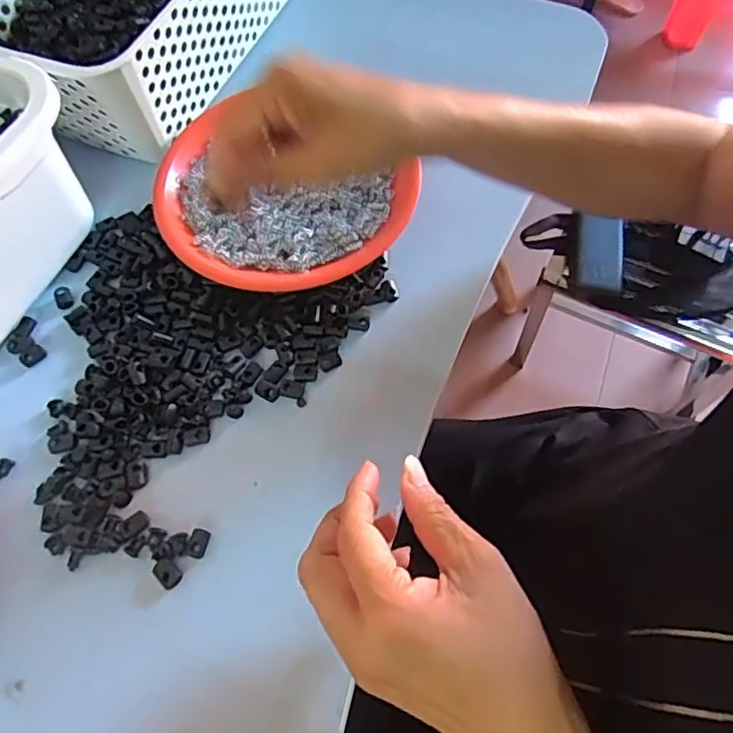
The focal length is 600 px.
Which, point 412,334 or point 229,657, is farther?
point 412,334

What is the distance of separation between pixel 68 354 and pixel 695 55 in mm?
1517

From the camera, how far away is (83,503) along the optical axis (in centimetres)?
37.1

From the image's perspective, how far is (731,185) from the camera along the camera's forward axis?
350 mm

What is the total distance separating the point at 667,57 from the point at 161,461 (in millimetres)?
1477

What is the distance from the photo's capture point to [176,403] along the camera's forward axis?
1.271 ft

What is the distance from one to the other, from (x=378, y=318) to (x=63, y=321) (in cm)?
21.8

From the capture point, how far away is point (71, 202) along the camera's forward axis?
1.377 feet

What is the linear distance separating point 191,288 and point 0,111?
0.178 m

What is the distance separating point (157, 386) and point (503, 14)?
468 mm

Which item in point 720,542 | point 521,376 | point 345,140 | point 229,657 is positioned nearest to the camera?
point 345,140

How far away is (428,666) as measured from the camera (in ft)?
0.831

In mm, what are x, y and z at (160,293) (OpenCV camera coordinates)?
(-144, -53, 421)

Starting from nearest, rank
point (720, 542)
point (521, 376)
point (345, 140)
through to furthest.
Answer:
point (345, 140)
point (720, 542)
point (521, 376)

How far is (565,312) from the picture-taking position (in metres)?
1.026

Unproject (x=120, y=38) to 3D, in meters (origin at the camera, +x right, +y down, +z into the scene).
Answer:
(-0.200, -0.267, 0.457)

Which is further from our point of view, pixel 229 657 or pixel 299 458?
pixel 299 458

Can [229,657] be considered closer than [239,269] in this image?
Yes

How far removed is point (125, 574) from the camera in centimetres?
35.6

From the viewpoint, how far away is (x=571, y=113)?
0.327 meters

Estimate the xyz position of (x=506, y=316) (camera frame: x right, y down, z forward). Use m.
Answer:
(0.266, -0.099, 1.116)

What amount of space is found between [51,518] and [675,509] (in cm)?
37.8

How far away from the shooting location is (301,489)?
377 mm
